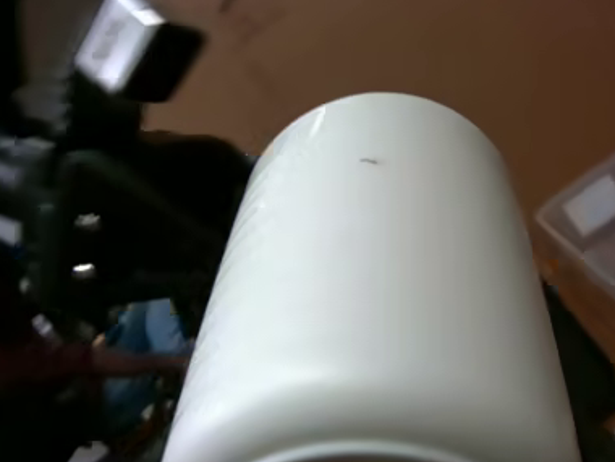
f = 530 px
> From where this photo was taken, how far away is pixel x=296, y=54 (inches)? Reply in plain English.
Estimated at 33.9 inches.
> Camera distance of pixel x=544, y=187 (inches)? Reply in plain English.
About 36.6 inches from the camera.
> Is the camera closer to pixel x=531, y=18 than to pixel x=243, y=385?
no
